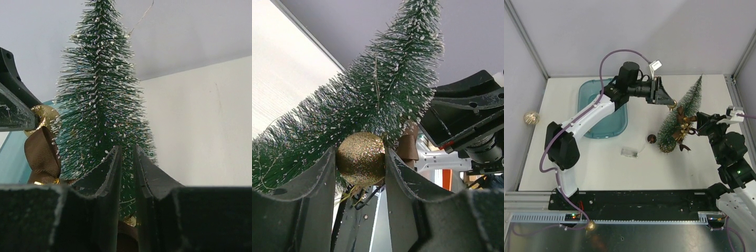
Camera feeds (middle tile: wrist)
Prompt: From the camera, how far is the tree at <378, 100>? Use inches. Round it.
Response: 7

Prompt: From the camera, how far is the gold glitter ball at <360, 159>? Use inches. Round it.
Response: 5

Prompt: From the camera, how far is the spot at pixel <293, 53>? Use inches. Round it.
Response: 20

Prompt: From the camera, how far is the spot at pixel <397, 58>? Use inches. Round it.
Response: 6

